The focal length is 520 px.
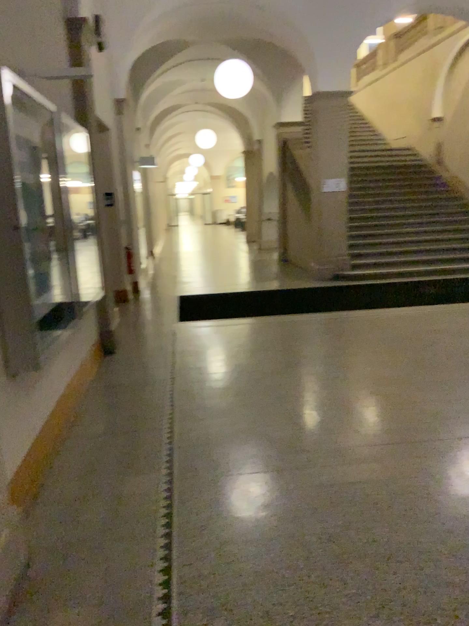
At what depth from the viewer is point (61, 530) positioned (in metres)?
2.52

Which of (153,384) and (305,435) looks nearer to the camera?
(305,435)

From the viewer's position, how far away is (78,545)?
7.87 feet

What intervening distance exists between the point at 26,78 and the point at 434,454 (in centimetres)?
309

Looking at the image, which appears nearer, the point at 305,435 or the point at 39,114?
the point at 39,114

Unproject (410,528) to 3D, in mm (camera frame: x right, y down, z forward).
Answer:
(826, 1036, 2432)

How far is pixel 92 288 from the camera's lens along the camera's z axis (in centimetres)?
414

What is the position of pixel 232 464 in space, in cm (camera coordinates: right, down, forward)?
(-1, 93, 307)

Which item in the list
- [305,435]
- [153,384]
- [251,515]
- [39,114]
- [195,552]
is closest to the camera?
[195,552]

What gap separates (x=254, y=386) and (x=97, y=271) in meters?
1.73

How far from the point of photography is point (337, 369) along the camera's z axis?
470 centimetres

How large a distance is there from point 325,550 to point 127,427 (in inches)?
69.9

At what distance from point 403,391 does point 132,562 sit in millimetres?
2596

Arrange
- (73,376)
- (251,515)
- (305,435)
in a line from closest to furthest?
(251,515)
(305,435)
(73,376)

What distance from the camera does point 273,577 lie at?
215 centimetres

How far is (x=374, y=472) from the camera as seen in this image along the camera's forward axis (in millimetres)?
2934

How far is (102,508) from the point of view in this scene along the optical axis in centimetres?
268

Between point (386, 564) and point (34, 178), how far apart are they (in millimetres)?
2508

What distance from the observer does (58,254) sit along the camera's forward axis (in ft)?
10.8

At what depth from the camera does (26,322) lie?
8.50 feet

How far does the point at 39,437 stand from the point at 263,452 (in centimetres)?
131

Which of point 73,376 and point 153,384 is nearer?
point 73,376

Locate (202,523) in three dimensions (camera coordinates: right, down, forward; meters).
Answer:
(-0.15, 1.05, 2.52)
